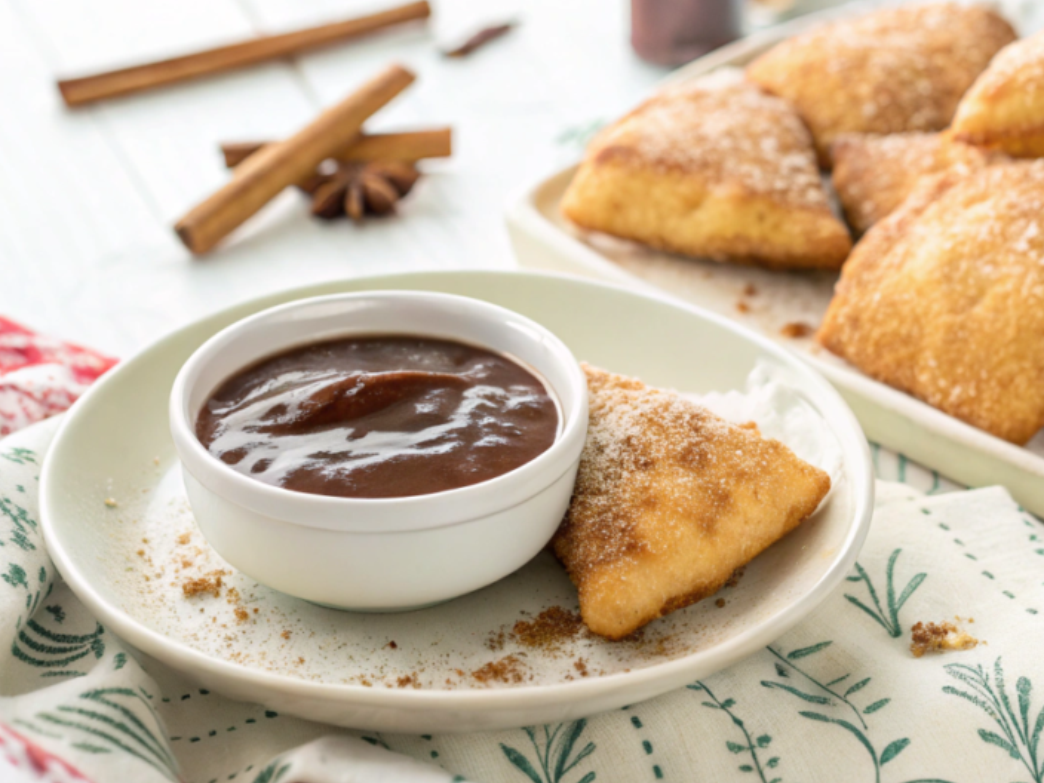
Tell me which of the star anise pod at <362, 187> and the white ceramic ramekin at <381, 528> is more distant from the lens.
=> The star anise pod is further away.
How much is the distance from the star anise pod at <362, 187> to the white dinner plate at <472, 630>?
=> Approximately 26.9 cm.
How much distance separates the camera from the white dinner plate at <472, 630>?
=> It's 46.3 cm away.
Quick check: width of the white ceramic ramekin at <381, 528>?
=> My estimate is 8.2 cm.
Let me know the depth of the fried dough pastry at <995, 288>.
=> Maybe 57.5 cm.
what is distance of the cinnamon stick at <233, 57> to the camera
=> Close to 78.6 cm.
